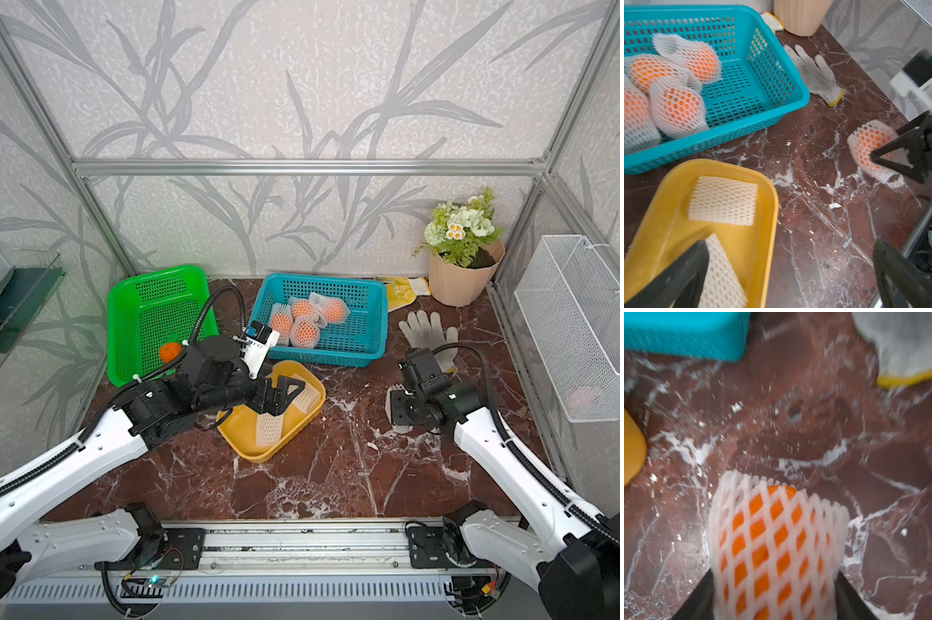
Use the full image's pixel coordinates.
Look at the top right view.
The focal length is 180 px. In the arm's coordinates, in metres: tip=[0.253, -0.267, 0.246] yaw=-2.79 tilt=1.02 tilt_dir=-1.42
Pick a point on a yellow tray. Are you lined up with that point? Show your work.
Yellow tray: at (659, 223)
Where the gripper would land, going straight down: (744, 253)
Offset right in the image ≈ -0.120 m
Offset up in the image ≈ 0.032 m
Image right, in the arm's axes = (cos(yaw), sin(yaw)) = (cos(-2.79), sin(-2.79)) = (-0.939, -0.344)
Image up, in the arm's axes = (-sin(yaw), cos(yaw)) = (0.344, -0.939)
Move = offset right × image right + offset up × image up = -0.120 × (-0.939, -0.344) + 0.032 × (0.344, -0.939) = (0.124, 0.011) m
New position = tip + move = (0.253, -0.267) + (0.124, 0.011) = (0.377, -0.256) m
Length of the move = √(0.124² + 0.011²) = 0.124 m
Lined up (within 0.02 m)? 0.124 ≥ 0.02, so no
